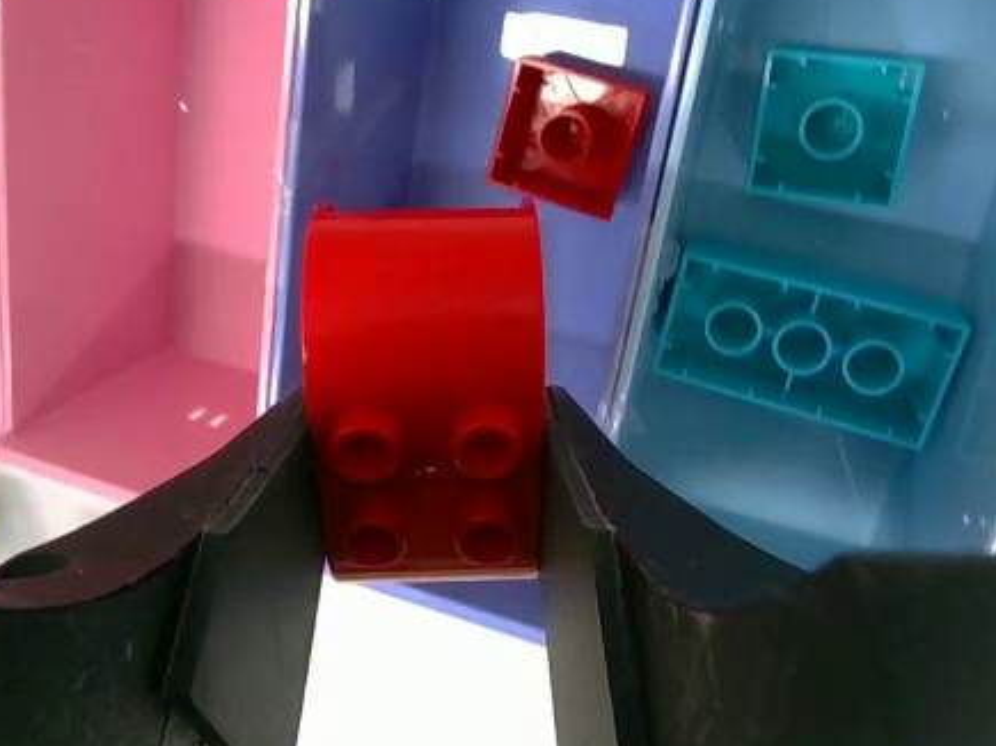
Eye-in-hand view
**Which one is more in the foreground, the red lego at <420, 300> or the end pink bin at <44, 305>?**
red lego

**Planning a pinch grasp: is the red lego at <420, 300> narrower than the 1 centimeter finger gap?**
No

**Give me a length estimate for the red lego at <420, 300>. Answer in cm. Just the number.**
5

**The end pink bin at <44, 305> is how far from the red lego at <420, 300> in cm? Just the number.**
15

